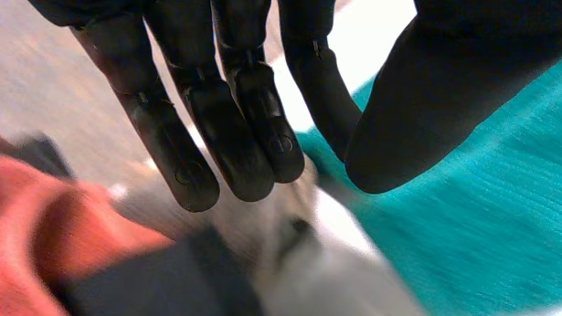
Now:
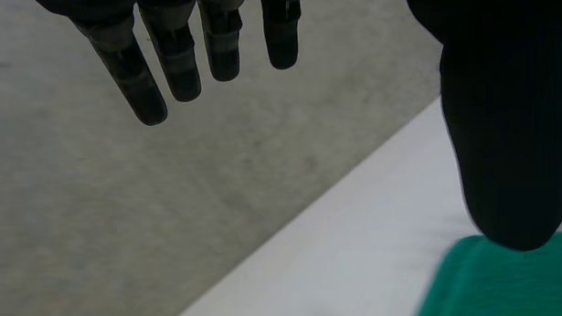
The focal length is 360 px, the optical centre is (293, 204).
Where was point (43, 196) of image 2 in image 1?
out of view
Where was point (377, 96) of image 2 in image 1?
out of view
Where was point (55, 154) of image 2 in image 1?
out of view
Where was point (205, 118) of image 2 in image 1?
out of view
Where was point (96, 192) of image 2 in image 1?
out of view
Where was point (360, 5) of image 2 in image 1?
out of view
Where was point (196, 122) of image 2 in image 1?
out of view
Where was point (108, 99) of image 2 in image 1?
out of view
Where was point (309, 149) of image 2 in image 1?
out of view
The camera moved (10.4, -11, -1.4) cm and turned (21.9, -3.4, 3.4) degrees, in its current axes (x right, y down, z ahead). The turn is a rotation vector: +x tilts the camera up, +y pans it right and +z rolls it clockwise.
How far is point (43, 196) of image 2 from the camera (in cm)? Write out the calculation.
Same point in image 1: out of view, so can't triangulate
Depth by eye ≈ 56.7 cm
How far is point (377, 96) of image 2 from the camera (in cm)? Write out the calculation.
Same point in image 1: out of view, so can't triangulate
Depth by eye ≈ 82.7 cm
